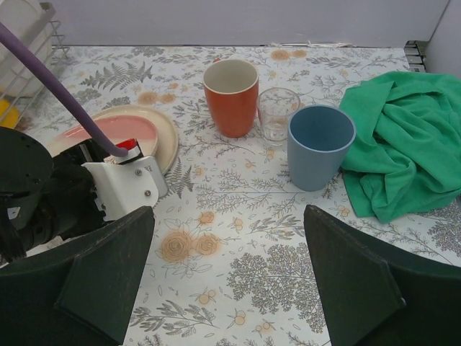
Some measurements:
> In standard image pixel coordinates, would the check x(the blue cup) < x(the orange mug) pass?
1) yes
2) no
2
> After trading the spots of the blue cup and the orange mug, which way would the blue cup have moved in the picture, right or left?
1) left
2) right
1
> Would it be wrong to say the green cloth at column 402, row 162 is in the left half of the picture?
1) no
2) yes
2
> If a hand at the photo's centre reaches for the green cloth at column 402, row 162, does it go left or right?
1) left
2) right
2
